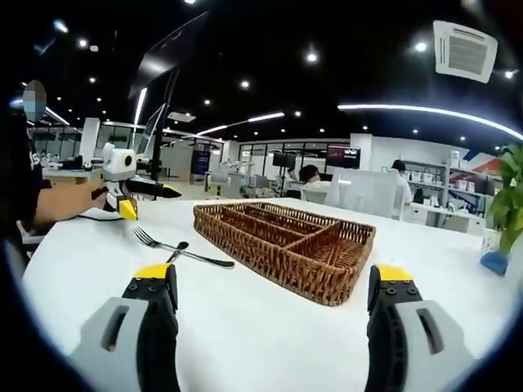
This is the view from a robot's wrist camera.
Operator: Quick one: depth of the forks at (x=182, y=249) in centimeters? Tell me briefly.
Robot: About 26.7 cm from the camera.
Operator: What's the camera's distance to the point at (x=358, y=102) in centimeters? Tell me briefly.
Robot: Around 305.5 cm.
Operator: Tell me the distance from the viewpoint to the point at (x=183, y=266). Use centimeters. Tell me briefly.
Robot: I'd say 22.2 cm.
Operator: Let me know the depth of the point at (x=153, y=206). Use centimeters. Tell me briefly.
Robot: Depth: 51.0 cm.
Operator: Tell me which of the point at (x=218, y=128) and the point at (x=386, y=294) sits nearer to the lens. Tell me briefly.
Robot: The point at (x=386, y=294) is closer.
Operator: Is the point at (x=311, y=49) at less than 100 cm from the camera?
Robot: no
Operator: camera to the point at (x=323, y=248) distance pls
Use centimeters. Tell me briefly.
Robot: Somewhere near 32.2 cm.
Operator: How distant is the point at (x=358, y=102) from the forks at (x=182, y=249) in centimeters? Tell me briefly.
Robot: Roughly 402.3 cm in a straight line.
